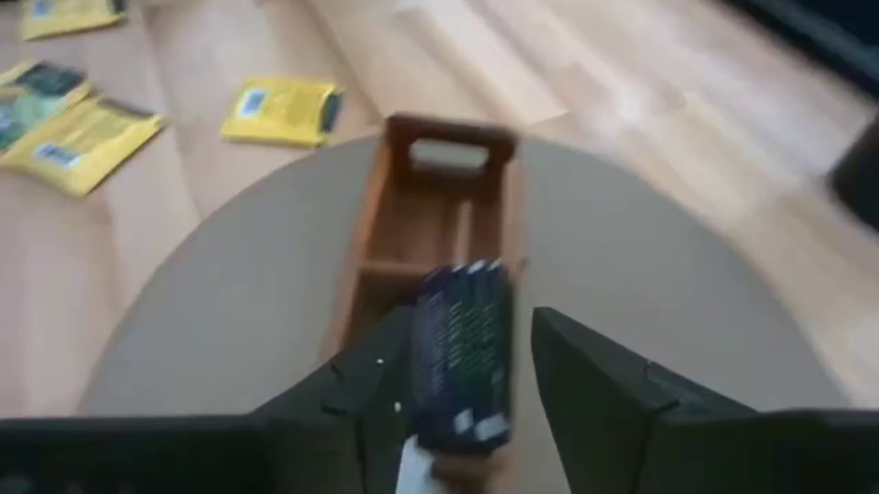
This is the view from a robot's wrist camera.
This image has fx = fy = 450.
- If this photo were printed as a transparency, would the yellow sachet located at x=284, y=111 appear on the right or left when viewed face-up?
- left
- Where should a robot be, right or left of the yellow sachet located at x=284, y=111, to pull it away from the side edge of the picture it's nearest?
- right
